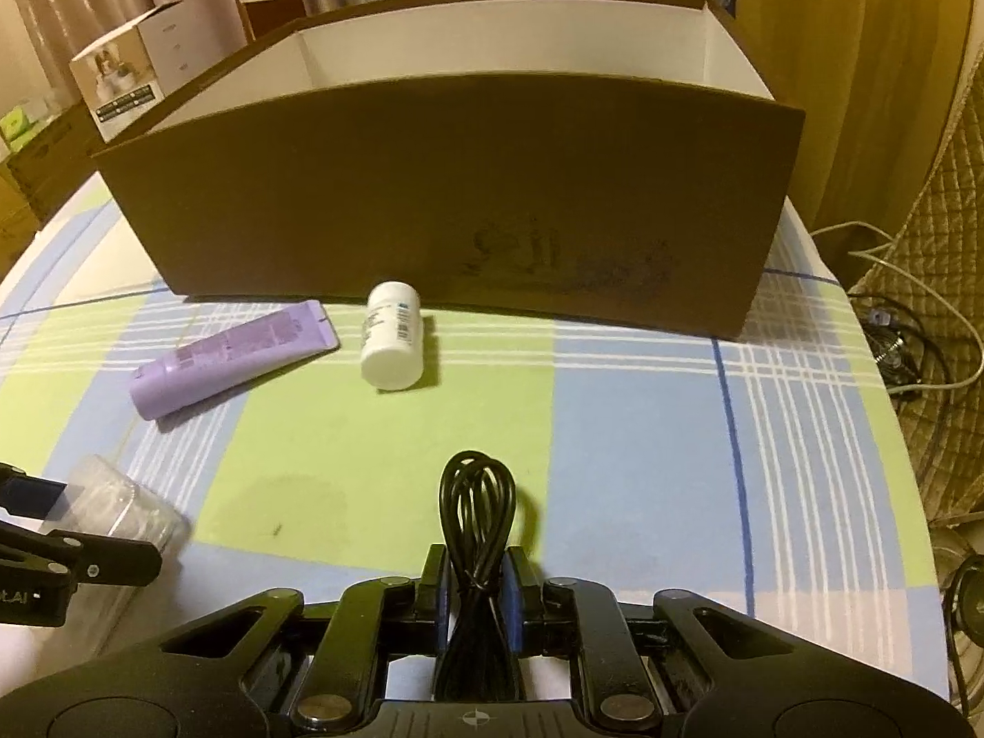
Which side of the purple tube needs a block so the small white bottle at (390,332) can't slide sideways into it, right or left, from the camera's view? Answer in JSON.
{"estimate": "right"}
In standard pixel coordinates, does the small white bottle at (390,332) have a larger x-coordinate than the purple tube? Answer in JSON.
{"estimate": "yes"}
